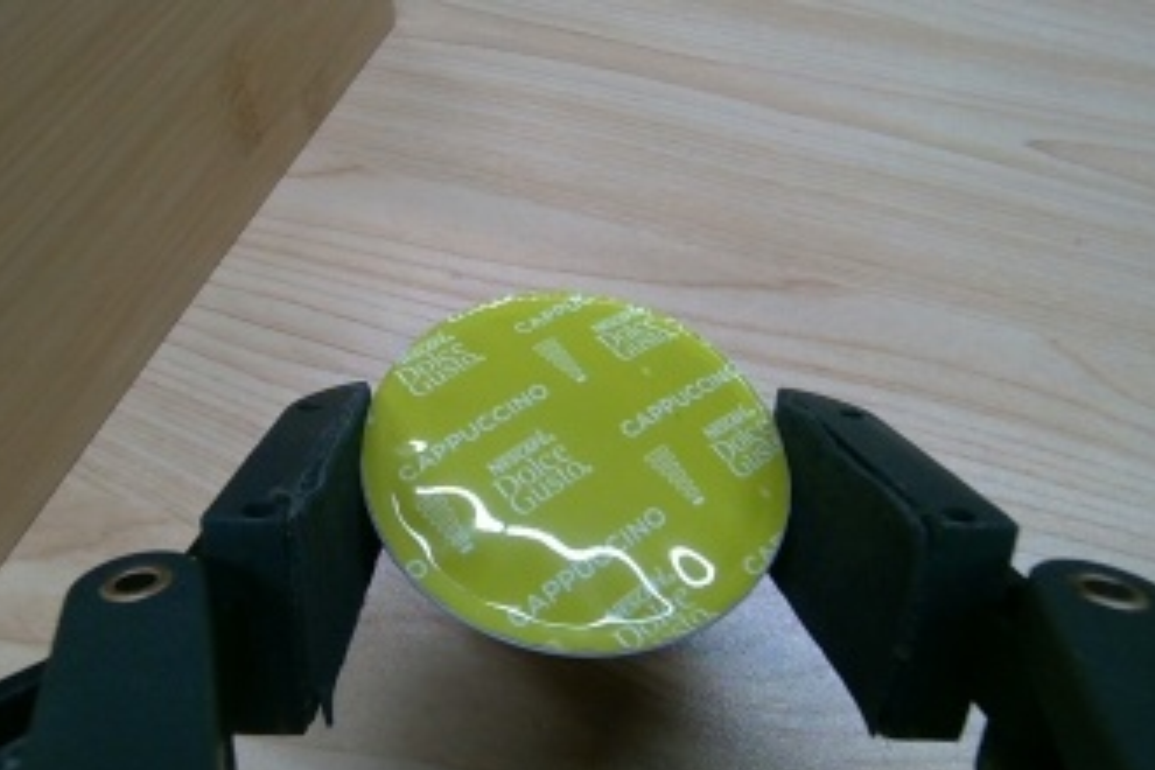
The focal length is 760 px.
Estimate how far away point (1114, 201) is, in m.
0.176
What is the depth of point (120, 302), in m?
0.146
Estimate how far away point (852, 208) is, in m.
0.177
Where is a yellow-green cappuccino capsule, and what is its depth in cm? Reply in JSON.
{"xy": [575, 474], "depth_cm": 8.2}
